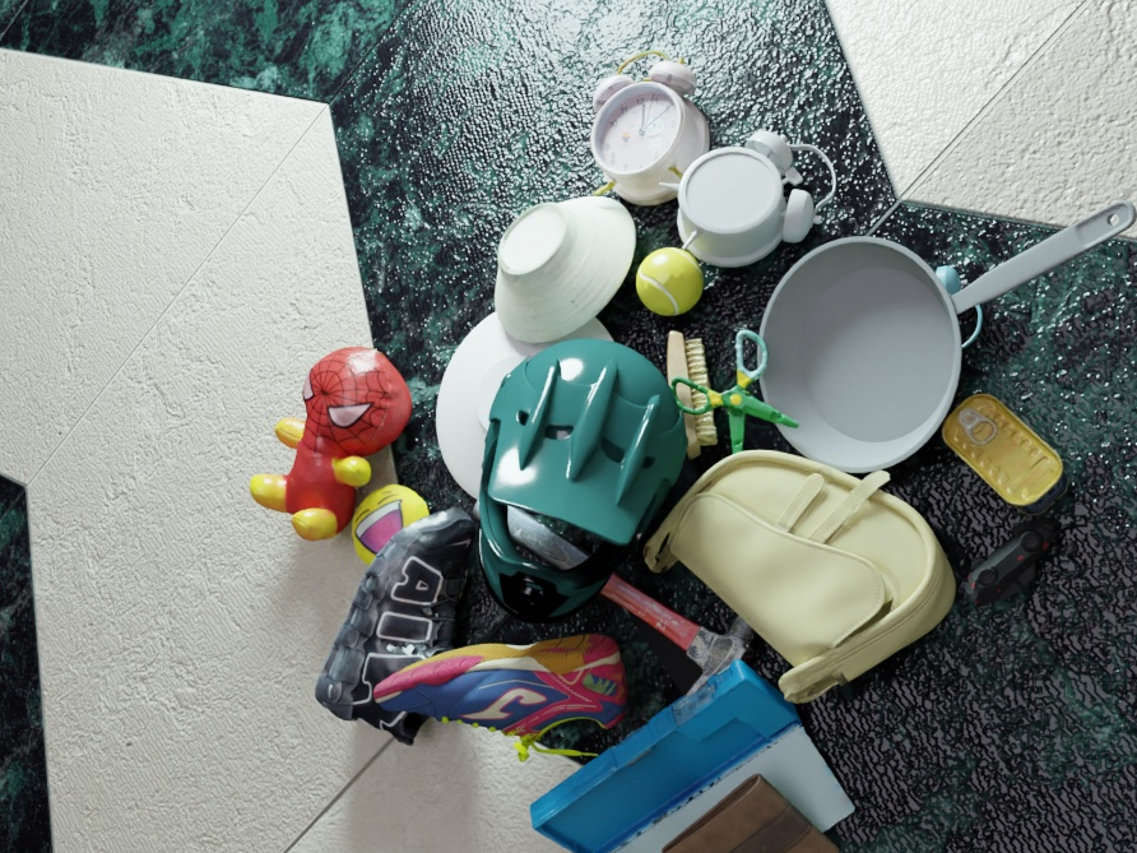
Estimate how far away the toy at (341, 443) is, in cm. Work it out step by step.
Edges: (389, 359), (292, 525)
Actual span parallel to the image plane ≈ 21.0 cm
Span in pixels = √((389 - 292)² + (525 - 359)²) = 192 px
Focal length ≈ 1170 px
Depth = focal length × actual span / span in pixels = 1170 × 21.0 / 192 = 128.0 cm
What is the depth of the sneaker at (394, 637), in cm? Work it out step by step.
Edges: (458, 507), (371, 726)
Actual span parallel to the image plane ≈ 23.8 cm
Span in pixels = √((458 - 371)² + (726 - 507)²) = 236 px
Depth = focal length × actual span / span in pixels = 1170 × 23.8 / 236 = 118.0 cm
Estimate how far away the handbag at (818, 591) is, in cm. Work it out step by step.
Edges: (712, 467), (903, 648)
Actual span parallel to the image plane ≈ 22.3 cm
Span in pixels = √((903 - 712)² + (648 - 467)²) = 263 px
Depth = focal length × actual span / span in pixels = 1170 × 22.3 / 263 = 99.2 cm
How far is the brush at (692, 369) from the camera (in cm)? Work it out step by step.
Edges: (675, 330), (695, 457)
Actual span parallel to the image plane ≈ 12.2 cm
Span in pixels = √((695 - 675)² + (457 - 330)²) = 129 px
Depth = focal length × actual span / span in pixels = 1170 × 12.2 / 129 = 110.7 cm
